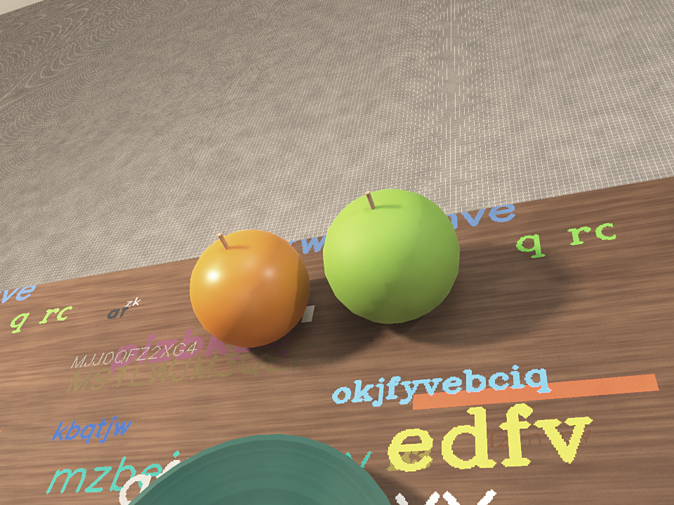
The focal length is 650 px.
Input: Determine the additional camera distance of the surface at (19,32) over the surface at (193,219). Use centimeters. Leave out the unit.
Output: 252
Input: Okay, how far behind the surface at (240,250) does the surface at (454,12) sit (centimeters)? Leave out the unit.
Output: 196
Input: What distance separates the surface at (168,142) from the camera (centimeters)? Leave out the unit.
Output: 227
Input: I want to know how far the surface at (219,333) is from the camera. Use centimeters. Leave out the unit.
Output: 35
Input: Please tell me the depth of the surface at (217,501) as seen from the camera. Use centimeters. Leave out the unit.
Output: 30
